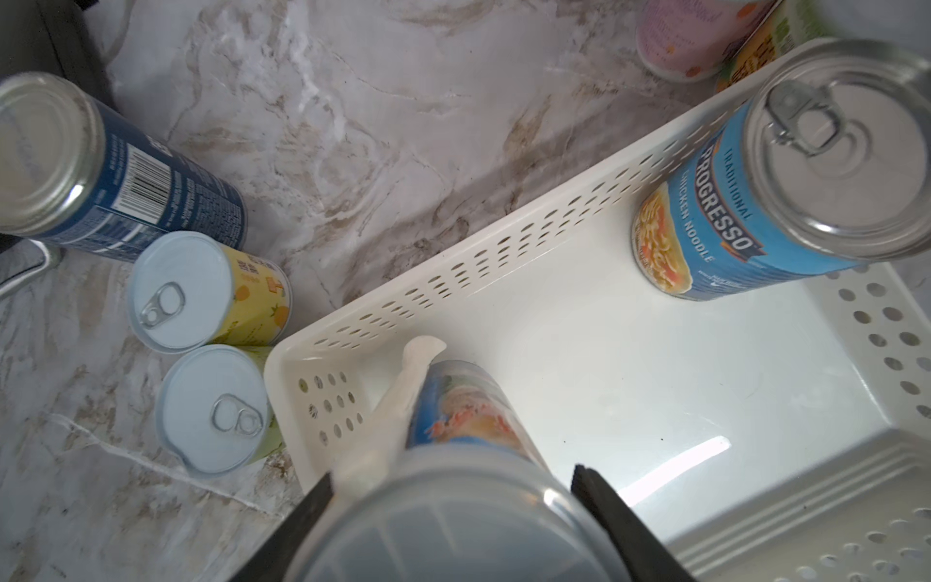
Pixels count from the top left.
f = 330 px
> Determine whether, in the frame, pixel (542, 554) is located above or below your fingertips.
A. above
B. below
B. below
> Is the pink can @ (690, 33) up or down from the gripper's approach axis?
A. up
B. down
A. up
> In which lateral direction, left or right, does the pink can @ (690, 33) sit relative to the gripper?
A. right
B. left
A. right
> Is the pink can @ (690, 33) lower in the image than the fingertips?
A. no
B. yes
A. no
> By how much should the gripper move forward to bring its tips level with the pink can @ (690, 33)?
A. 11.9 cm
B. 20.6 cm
B. 20.6 cm
